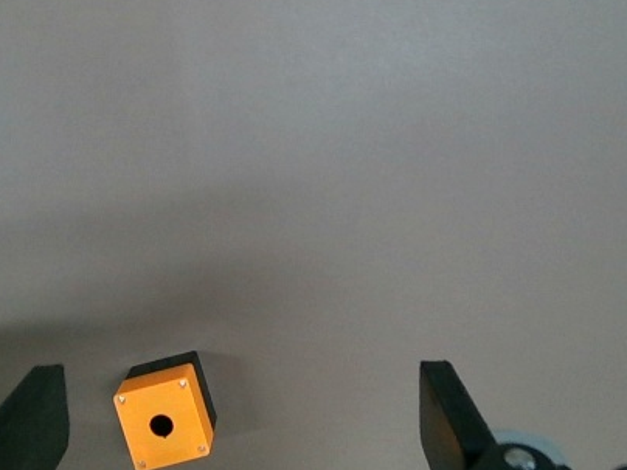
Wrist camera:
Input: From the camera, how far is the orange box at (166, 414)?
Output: I'd say 0.551 m.
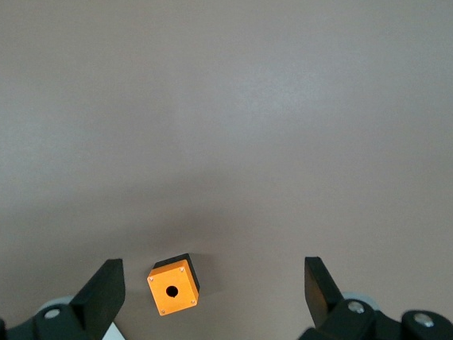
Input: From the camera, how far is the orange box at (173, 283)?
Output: I'd say 0.559 m.
